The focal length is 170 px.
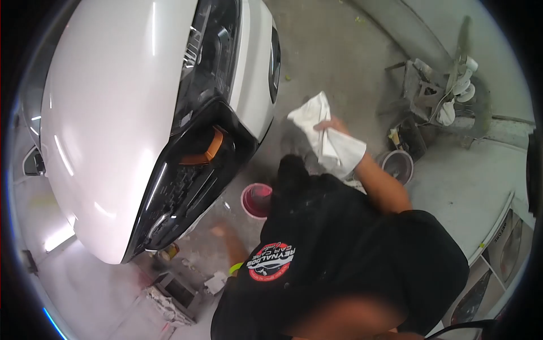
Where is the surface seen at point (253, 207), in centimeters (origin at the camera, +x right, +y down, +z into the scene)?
(-17.2, 26.0, 133.3)

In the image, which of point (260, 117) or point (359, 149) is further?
point (260, 117)

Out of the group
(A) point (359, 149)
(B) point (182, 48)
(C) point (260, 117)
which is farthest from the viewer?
(C) point (260, 117)

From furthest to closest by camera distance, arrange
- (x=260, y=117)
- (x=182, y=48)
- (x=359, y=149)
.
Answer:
(x=260, y=117)
(x=359, y=149)
(x=182, y=48)

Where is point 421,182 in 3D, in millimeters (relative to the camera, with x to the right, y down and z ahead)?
(991, 61, 868)

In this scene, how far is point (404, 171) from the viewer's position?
1.007 m

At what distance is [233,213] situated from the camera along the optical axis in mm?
1629

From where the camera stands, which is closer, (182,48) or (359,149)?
(182,48)

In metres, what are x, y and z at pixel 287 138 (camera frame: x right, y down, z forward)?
(0.085, -0.259, 1.282)

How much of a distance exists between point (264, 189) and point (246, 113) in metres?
0.935

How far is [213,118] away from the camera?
0.406 meters

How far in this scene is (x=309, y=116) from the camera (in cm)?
42.4

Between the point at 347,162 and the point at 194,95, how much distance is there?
14.95 inches

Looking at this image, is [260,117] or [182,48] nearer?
[182,48]

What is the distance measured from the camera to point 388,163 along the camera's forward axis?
1.066 metres

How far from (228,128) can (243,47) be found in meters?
0.242

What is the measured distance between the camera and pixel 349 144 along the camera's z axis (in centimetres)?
37.9

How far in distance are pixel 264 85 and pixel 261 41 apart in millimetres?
157

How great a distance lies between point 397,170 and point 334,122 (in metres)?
1.004

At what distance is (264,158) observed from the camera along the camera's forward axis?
4.588 feet

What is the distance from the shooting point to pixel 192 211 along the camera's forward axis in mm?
687

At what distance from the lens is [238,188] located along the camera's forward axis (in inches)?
61.10

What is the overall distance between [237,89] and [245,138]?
0.591ft
